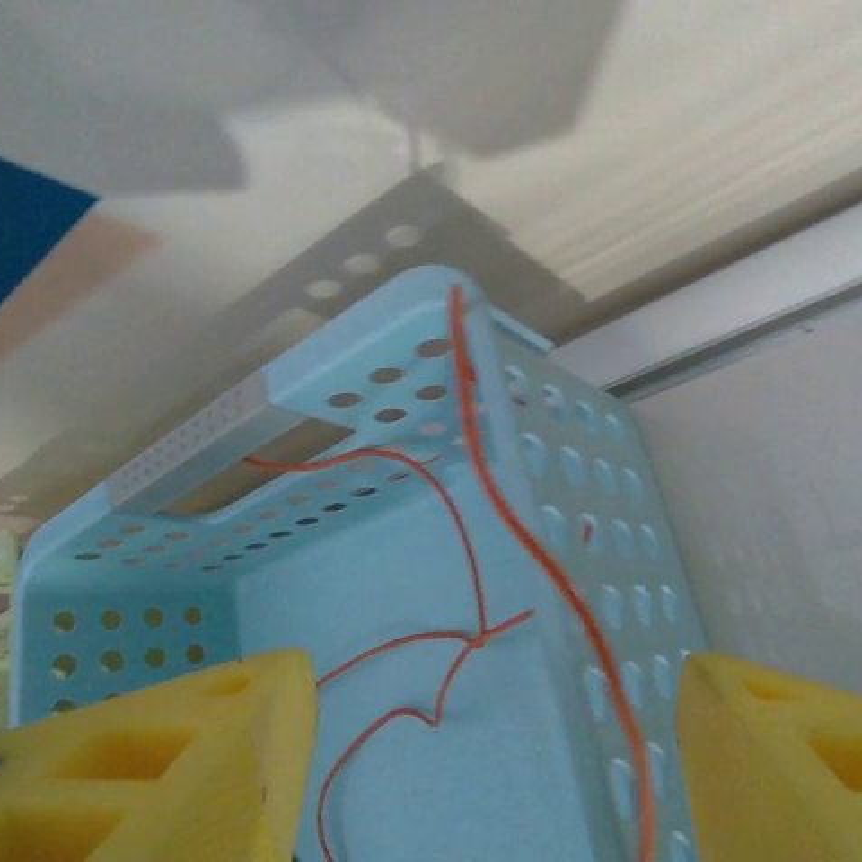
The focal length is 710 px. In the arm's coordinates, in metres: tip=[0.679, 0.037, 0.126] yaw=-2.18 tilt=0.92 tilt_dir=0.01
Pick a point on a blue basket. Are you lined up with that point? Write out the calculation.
Blue basket: pixel (616, 557)
Going straight down, the gripper lands at: (575, 672)
Gap right in the image ≈ -0.010 m, ignoring height (the point only appears right of the landing spot because of the viewpoint)
Gap up in the image ≈ 0.020 m
Image right, in the arm's axes = (cos(yaw), sin(yaw)) = (cos(-2.18), sin(-2.18)) = (-0.572, -0.820)
Image up, in the arm's axes = (-sin(yaw), cos(yaw)) = (0.820, -0.572)
Move = gap right * image right + gap up * image up = -0.010 * (-0.572, -0.820) + 0.020 * (0.820, -0.572) = (0.022, -0.003) m
Target = tip + move = (0.679, 0.037) + (0.022, -0.003) = (0.701, 0.034) m
Distance to move = sqrt(0.022^2 + (-0.003)^2) = 0.022 m
Lined up (within 0.02 m)? 0.022 >= 0.02, so no
